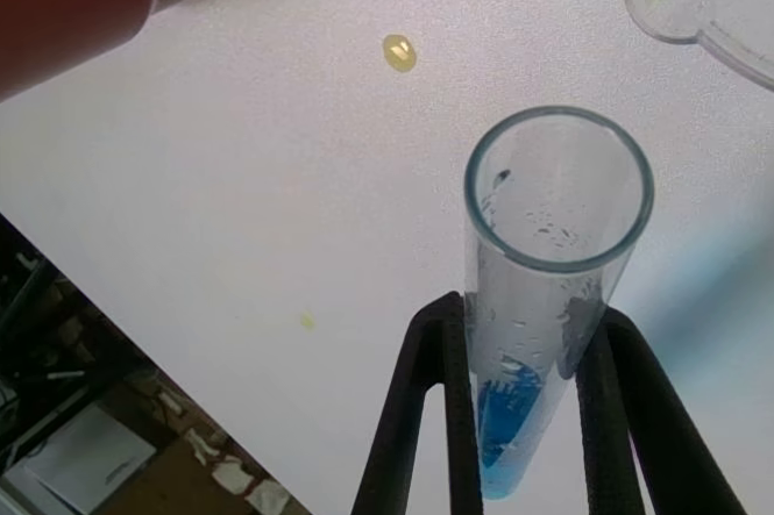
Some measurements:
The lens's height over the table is 173 millimeters.
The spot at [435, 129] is 0 millimeters above the table.
